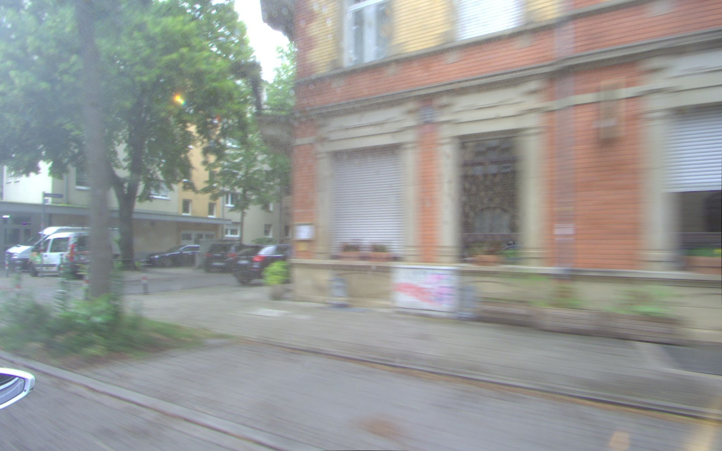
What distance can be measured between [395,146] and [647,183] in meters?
4.45

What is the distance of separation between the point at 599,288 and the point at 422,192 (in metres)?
3.41

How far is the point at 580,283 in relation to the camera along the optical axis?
239 inches

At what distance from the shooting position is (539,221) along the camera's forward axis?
6446 mm

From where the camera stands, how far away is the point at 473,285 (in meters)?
6.93

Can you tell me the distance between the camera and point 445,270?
22.2 feet

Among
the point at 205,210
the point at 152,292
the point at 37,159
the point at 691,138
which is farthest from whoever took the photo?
the point at 205,210

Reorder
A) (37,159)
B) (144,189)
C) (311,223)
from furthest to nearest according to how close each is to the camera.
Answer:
(144,189) > (37,159) > (311,223)

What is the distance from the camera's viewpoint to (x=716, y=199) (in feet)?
30.1

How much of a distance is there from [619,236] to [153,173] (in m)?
24.6

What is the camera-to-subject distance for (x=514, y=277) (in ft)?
21.7

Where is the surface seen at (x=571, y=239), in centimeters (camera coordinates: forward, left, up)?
(617, -350, -11)

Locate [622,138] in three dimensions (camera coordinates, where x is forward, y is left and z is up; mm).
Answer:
(5878, -4160, 1435)

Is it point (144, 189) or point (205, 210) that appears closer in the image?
point (144, 189)

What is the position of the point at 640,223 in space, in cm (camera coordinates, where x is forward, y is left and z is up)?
(573, -433, 13)

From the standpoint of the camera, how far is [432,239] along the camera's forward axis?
7.33m

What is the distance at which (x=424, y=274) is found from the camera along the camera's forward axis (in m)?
6.95

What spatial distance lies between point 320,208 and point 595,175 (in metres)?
5.37

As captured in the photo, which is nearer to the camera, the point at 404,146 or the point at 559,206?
the point at 559,206

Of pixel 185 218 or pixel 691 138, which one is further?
pixel 185 218

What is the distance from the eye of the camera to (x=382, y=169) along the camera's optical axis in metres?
8.11

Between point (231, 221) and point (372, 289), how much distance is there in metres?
27.8

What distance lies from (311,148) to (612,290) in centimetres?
652
